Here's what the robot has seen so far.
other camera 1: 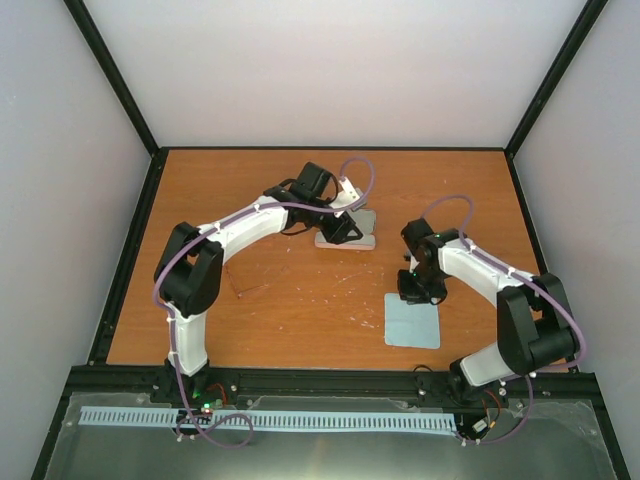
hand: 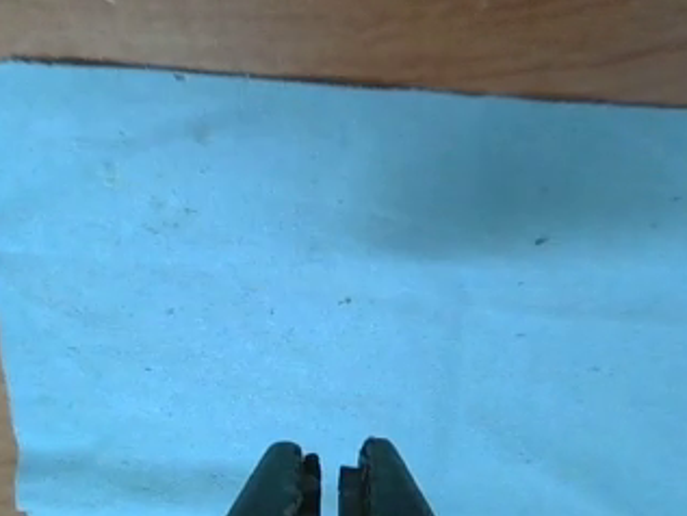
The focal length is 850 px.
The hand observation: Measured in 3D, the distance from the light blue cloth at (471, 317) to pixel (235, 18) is five centimetres.
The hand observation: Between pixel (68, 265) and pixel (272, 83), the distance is four centimetres.
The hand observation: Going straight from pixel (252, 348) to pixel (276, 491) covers five centimetres.
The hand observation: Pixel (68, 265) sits thirteen centimetres from the camera.
